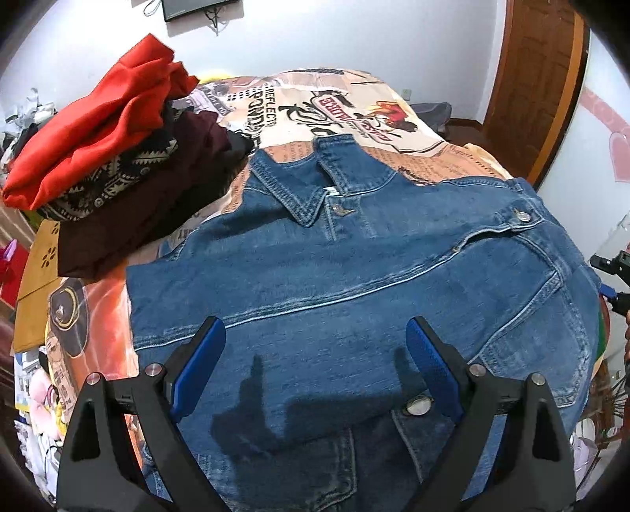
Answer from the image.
> What depth does the camera see the bed @ [354, 102] at? No need to be exact. Write numbers in words.
five hundred thirty-five millimetres
> Along the viewing direction, how far away is pixel [278, 197]? No need to be exact. Write numbers in words.
two hundred thirty-three millimetres
> Locate the jacket with one point.
[354, 284]
> Checking: how far is pixel [173, 197] from my camera right now? No need to be exact. Write numbers in words.
two hundred forty-seven millimetres
